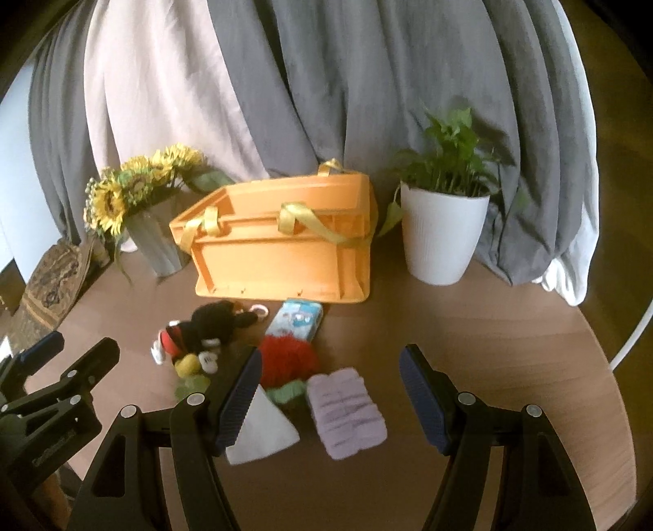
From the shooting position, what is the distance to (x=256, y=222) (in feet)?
0.98

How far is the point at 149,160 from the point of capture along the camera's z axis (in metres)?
0.35

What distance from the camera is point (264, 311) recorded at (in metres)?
0.36

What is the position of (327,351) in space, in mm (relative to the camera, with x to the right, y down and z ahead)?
(-4, 86, 300)

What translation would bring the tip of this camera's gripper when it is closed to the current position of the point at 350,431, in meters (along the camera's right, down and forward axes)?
(0.015, 0.085, 0.049)

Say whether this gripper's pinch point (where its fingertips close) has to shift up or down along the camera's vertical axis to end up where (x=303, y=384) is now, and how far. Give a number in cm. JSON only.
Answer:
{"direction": "down", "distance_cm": 5.6}

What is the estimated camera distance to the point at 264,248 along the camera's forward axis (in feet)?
1.08

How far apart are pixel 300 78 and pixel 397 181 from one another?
0.874 feet

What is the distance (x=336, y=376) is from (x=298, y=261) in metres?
0.17

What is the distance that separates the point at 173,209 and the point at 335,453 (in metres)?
0.49

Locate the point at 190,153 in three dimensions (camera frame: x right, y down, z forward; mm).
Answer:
(-274, -250, 392)

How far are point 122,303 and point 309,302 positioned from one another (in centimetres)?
43.3

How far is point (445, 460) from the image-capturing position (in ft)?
0.57

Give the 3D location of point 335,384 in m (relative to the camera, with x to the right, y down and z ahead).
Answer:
(0.004, 0.092, 0.213)

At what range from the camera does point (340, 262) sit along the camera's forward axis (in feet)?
1.07

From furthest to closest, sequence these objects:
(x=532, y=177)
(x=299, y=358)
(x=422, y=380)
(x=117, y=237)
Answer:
(x=117, y=237)
(x=532, y=177)
(x=299, y=358)
(x=422, y=380)

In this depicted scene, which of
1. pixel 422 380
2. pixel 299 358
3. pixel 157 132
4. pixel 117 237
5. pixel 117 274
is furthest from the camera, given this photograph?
pixel 117 274

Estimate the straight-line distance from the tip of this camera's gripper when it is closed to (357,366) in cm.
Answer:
16.5

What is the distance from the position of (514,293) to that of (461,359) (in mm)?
187

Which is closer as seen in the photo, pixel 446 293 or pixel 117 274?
pixel 446 293

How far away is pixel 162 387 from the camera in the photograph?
0.26 m

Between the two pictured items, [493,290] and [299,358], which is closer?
[299,358]

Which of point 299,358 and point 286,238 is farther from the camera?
point 286,238

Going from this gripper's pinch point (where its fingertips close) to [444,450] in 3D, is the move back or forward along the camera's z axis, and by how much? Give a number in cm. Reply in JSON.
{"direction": "back", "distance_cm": 6.9}

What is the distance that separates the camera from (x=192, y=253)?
0.34 m

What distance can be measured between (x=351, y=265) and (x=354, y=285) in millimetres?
33

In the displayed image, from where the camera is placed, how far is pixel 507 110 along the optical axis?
24.9 cm
